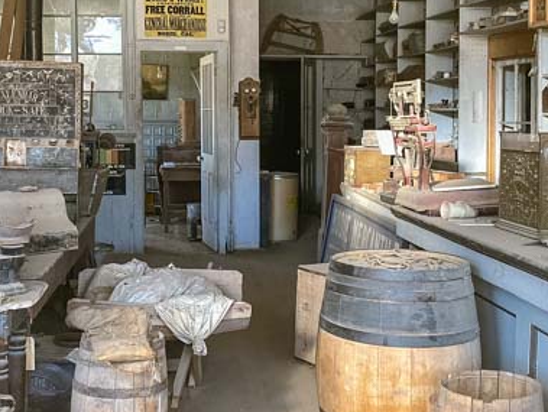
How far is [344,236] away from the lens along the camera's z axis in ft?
21.8

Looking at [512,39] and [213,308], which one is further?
[512,39]

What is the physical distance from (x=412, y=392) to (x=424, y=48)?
7582 mm

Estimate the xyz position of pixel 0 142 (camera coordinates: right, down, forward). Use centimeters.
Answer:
(-167, -39, 583)

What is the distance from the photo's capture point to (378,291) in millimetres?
3243

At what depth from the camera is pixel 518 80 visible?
27.5 feet

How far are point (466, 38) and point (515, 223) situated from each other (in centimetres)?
521

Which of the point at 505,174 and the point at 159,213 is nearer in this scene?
the point at 505,174

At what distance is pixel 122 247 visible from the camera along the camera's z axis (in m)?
9.60

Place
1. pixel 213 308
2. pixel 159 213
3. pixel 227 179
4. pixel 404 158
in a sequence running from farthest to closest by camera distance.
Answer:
pixel 159 213
pixel 227 179
pixel 404 158
pixel 213 308

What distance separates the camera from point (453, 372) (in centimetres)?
320

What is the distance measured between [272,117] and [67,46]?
17.8 ft

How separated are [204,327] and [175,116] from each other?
9.15 meters

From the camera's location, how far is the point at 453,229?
13.8 feet

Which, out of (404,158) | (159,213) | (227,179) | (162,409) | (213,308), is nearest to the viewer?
(162,409)

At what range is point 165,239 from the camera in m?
10.7

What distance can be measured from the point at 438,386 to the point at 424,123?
93.4 inches

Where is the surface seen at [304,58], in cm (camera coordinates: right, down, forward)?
(42, -204, 1300)

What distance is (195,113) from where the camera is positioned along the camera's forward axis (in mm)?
12724

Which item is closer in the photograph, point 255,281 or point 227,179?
point 255,281

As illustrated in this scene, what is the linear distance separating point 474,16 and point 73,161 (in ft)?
14.7

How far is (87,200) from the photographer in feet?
20.7

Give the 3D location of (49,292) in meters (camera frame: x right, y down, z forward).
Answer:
(-0.96, 0.37, 4.10)
